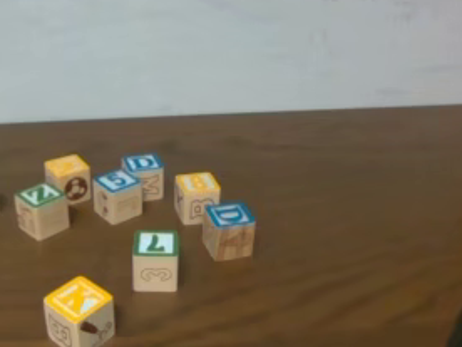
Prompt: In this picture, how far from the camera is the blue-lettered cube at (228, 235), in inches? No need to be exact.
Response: 15 inches

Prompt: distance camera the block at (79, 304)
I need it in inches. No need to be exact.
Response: 12 inches

